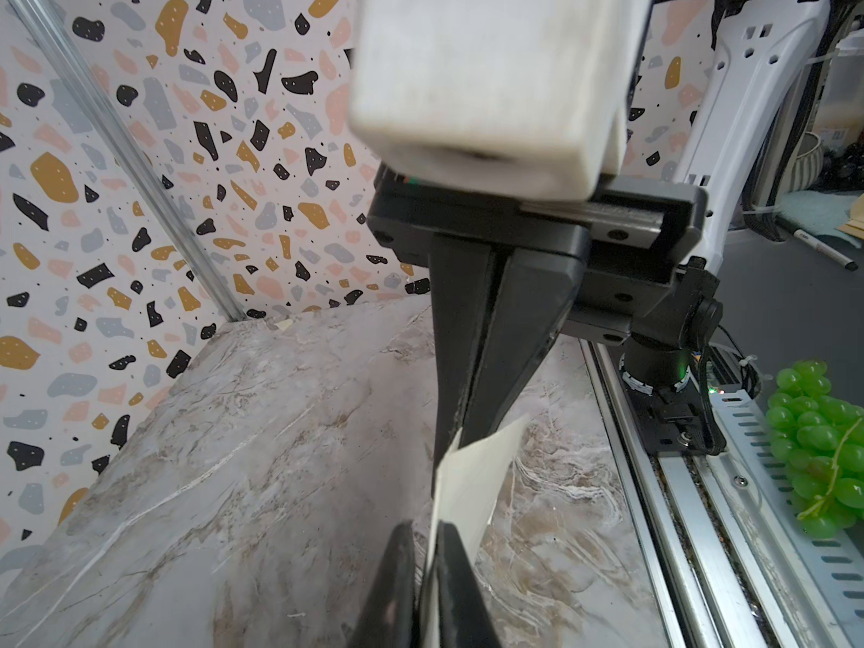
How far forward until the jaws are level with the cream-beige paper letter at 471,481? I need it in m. 0.020 m.
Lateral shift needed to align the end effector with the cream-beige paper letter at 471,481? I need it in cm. 1.5 cm right.
